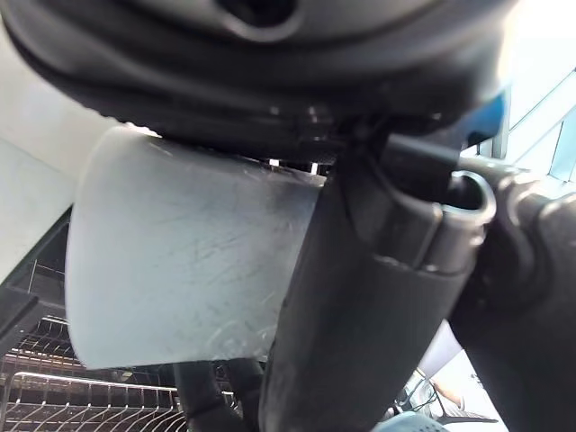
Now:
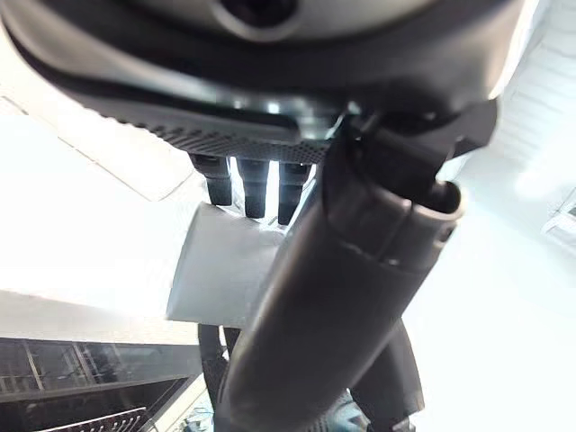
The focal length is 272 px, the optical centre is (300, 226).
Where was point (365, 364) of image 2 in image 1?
on the gripper
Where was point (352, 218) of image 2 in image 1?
on the gripper
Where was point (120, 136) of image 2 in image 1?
hidden
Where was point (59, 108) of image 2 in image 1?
hidden
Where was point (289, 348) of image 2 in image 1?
on the gripper
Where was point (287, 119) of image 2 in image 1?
on the gripper
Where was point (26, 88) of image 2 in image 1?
hidden
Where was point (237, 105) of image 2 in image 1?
on the gripper
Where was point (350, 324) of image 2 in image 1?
on the gripper
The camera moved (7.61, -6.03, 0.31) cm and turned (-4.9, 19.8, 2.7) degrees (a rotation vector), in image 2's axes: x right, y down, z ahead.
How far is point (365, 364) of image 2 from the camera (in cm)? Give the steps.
Match in image 1: it moves with the camera, so can't triangulate
Estimated depth: about 6.9 cm
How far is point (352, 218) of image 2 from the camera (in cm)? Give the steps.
Match in image 1: it moves with the camera, so can't triangulate
Estimated depth: about 5.2 cm
